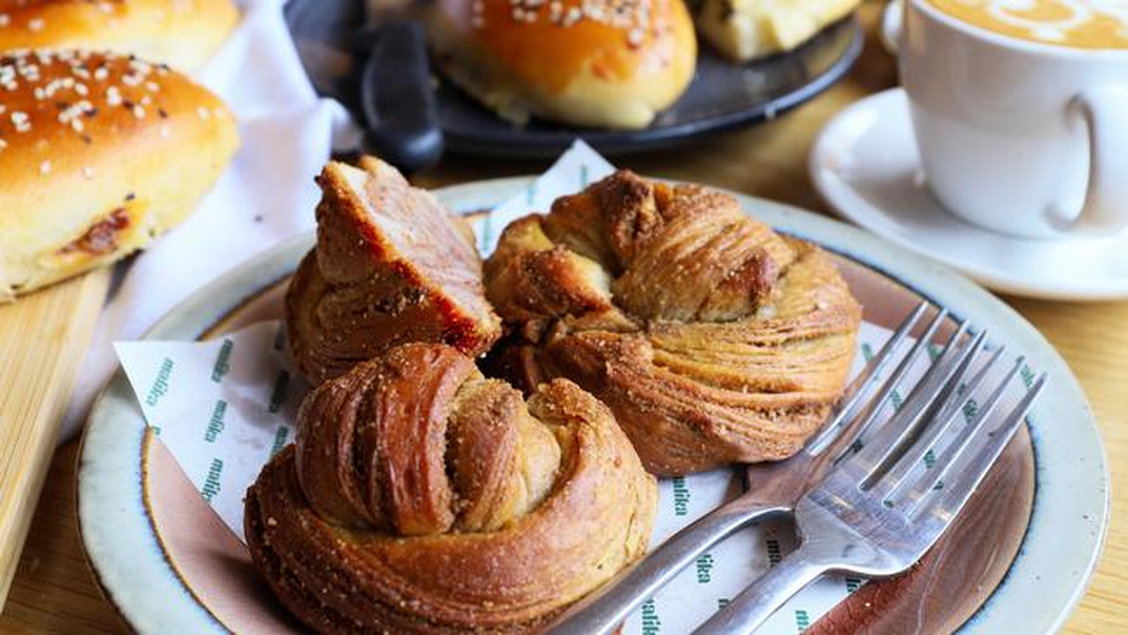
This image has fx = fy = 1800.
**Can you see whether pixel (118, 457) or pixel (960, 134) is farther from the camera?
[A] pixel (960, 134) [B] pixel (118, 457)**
A

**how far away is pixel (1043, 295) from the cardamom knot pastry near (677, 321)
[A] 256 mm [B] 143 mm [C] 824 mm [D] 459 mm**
B

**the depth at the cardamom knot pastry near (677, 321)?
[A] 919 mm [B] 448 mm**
B

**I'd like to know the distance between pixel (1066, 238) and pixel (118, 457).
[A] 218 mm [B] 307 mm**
B

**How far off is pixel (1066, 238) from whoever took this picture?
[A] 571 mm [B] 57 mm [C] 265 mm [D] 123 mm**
A

